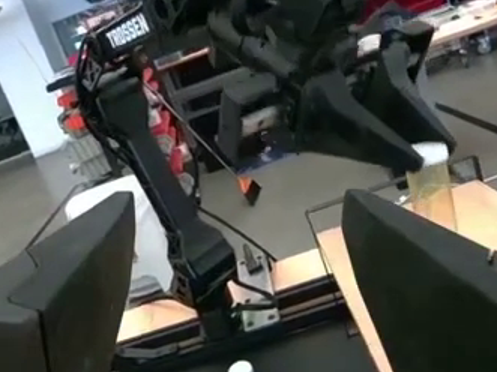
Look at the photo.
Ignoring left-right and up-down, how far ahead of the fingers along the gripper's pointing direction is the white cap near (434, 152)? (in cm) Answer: 17.1 centimeters
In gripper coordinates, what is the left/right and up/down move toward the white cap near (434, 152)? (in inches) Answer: right by 5.3 inches, then down by 2.4 inches
